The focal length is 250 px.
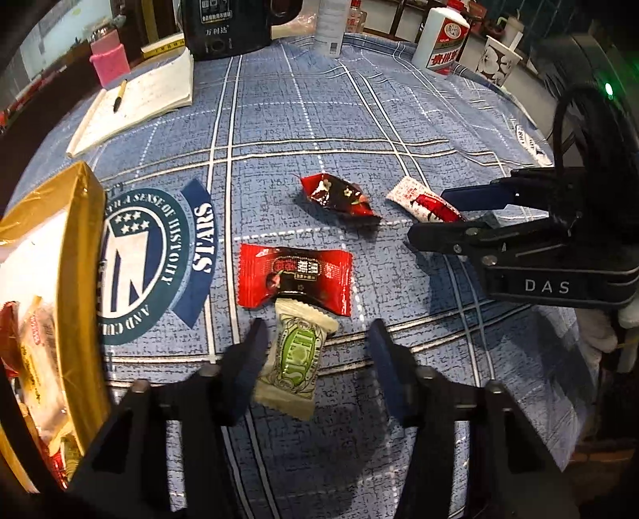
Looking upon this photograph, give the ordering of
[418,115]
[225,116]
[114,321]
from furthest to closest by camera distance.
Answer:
[418,115] > [225,116] > [114,321]

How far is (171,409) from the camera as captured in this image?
62 mm

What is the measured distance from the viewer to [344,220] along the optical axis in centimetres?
15.7

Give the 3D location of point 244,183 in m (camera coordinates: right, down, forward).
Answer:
(-0.051, -0.056, 0.161)

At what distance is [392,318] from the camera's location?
0.443ft

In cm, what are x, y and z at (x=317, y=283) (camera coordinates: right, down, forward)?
(0.0, 1.0, 12.5)

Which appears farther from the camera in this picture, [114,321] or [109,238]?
[109,238]

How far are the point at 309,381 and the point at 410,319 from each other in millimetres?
70

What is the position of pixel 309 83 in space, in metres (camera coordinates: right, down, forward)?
(-0.009, -0.212, 0.233)

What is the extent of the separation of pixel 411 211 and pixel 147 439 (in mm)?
188

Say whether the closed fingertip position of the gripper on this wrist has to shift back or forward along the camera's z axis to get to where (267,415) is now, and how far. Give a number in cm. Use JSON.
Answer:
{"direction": "back", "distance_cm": 2.4}

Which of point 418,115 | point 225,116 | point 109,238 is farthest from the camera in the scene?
point 418,115

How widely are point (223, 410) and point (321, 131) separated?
0.689ft

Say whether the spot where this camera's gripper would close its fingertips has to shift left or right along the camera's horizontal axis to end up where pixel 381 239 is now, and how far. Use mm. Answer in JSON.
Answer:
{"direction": "right", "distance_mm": 42}

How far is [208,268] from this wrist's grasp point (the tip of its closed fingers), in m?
0.071

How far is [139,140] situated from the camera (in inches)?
6.85

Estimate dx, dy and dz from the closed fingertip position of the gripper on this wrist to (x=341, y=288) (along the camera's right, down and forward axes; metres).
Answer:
(0.013, -0.021, 0.000)

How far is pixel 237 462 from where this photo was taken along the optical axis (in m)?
0.092

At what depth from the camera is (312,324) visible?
116 mm

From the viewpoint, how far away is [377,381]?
0.391 ft

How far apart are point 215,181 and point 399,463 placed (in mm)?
220

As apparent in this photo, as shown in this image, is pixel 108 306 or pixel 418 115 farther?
pixel 418 115

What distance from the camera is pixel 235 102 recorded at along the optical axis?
204mm

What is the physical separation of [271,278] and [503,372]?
0.569 feet

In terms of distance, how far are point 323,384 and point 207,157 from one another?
0.180m

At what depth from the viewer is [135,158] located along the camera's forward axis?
0.538 ft

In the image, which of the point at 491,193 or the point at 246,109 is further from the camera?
the point at 246,109
